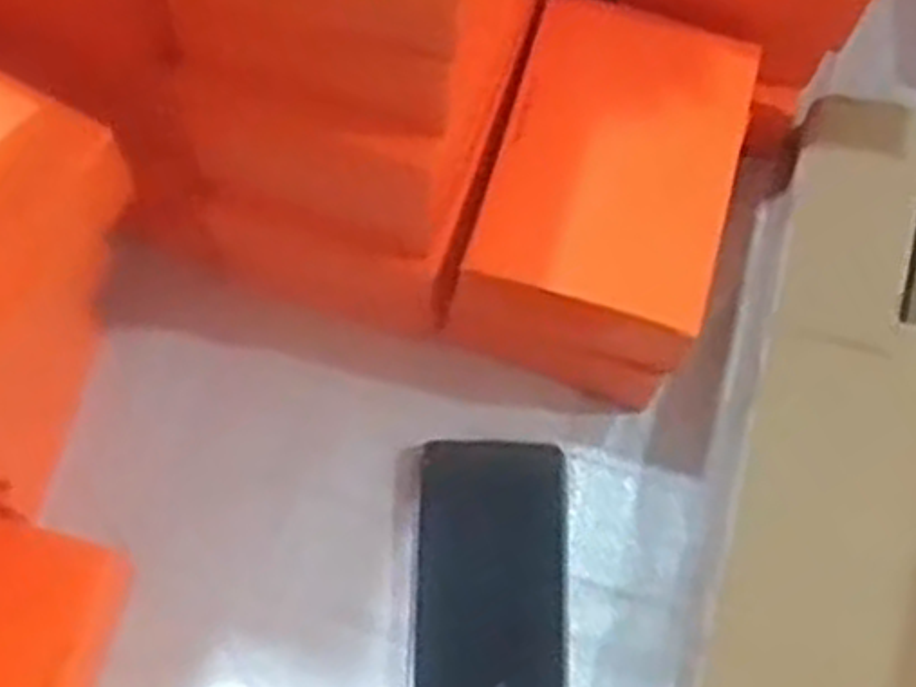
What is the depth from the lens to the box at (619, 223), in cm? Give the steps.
Opposite edges: (667, 19), (556, 379)
Physical span across the view ≈ 19.4 cm
Span in the image = sqrt((667 - 556)^2 + (379 - 19)^2) = 377 px
Focal length ≈ 1280 px
Distance = focal length * physical span / span in the image = 1280 * 19.4 / 377 = 65.9 cm
